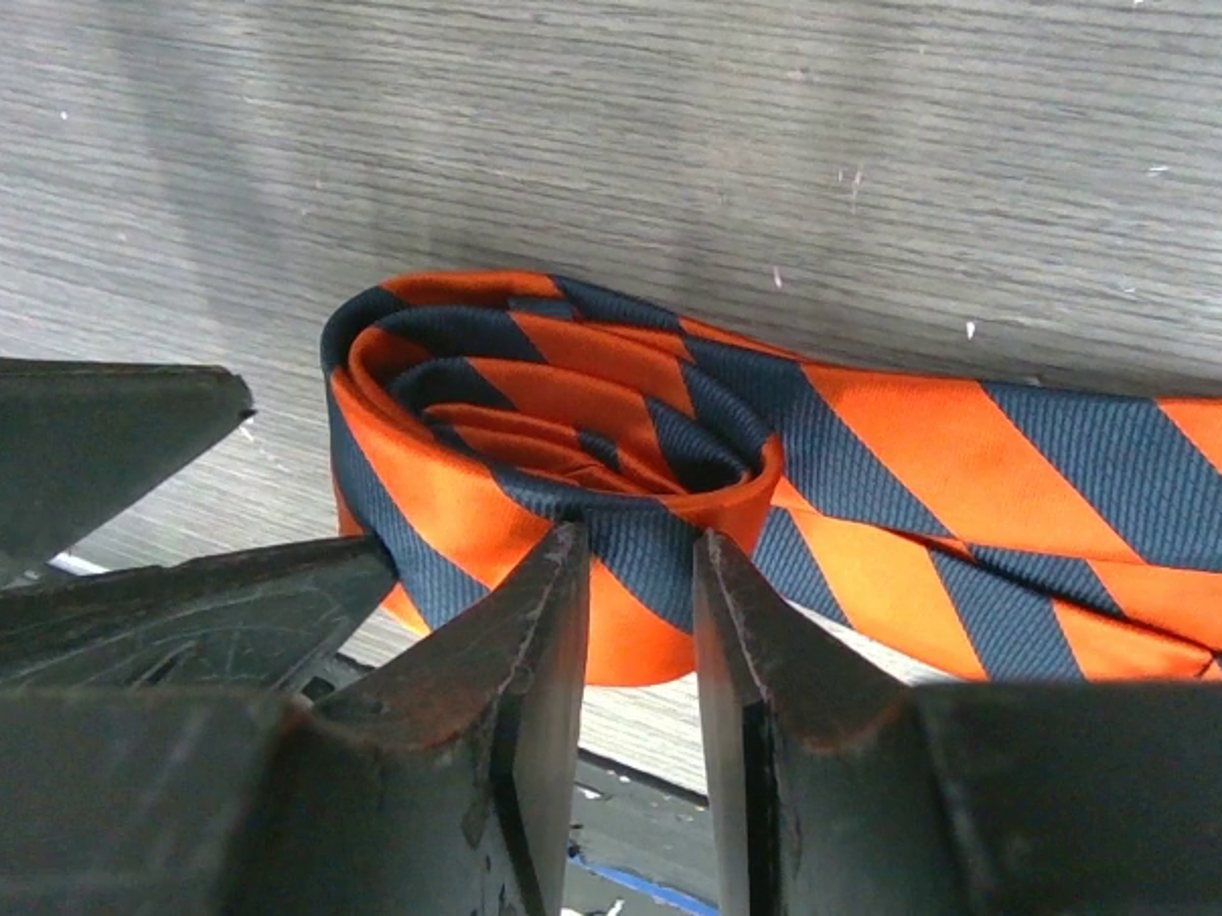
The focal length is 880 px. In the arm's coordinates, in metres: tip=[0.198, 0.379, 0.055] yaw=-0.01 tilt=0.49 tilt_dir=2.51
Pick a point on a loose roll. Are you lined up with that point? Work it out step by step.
Loose roll: pixel (558, 430)
Spot straight below the gripper: (638, 546)
Gap right in the image ≈ -0.021 m
Gap up in the image ≈ 0.012 m
Image right, in the arm's axes = (cos(yaw), sin(yaw)) = (cos(-0.01), sin(-0.01)) = (1.000, -0.010)
Image up, in the arm's axes = (-sin(yaw), cos(yaw)) = (0.010, 1.000)
Move = gap right × image right + gap up × image up = -0.021 × (1.000, -0.010) + 0.012 × (0.010, 1.000) = (-0.021, 0.012) m
New position = tip + move = (0.198, 0.379) + (-0.021, 0.012) = (0.177, 0.391) m
Distance to move = √((-0.021)² + 0.012²) = 0.024 m
Lined up (within 0.02 m)? 0.024 ≥ 0.02, so no
